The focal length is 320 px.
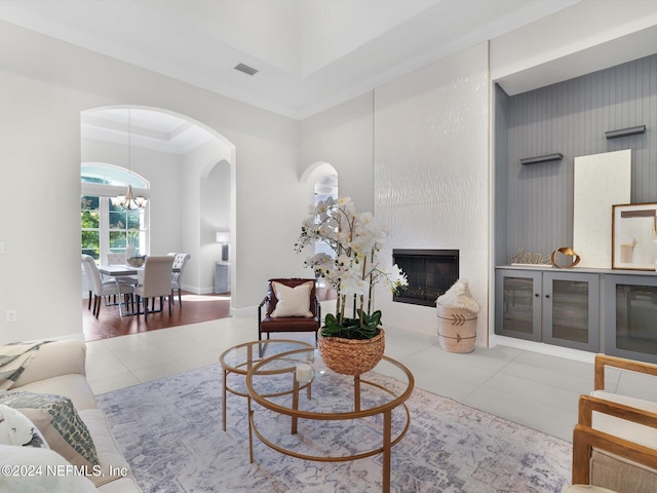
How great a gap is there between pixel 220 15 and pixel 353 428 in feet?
15.0

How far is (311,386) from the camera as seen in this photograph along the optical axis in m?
2.13

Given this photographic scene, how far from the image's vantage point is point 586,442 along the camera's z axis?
1.09 metres

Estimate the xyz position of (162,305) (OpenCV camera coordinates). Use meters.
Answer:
(-2.96, 1.05, 5.68)

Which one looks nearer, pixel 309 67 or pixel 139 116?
pixel 309 67

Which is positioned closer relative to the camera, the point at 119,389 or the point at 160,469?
the point at 160,469

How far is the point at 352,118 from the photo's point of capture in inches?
203

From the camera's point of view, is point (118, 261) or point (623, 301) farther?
point (118, 261)

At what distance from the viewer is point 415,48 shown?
4.06 m

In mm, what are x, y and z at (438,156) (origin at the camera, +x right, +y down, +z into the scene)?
(1410, -1148, 4070)

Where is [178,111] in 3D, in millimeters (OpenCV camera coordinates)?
(-2134, -1915, 4520)

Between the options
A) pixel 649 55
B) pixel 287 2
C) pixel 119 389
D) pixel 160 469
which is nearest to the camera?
pixel 160 469

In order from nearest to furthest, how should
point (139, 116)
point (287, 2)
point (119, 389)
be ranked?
point (119, 389) → point (287, 2) → point (139, 116)

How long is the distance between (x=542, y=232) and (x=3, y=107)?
20.0 feet

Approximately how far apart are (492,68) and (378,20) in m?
1.43

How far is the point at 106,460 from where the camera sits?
1.05 metres

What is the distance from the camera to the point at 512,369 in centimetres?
303

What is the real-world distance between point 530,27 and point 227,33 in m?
3.43

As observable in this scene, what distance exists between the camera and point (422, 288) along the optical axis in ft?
14.1

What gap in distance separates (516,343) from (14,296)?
18.1ft

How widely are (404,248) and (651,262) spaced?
2.47 metres

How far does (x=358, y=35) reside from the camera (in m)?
3.98

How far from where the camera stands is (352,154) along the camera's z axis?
17.1ft
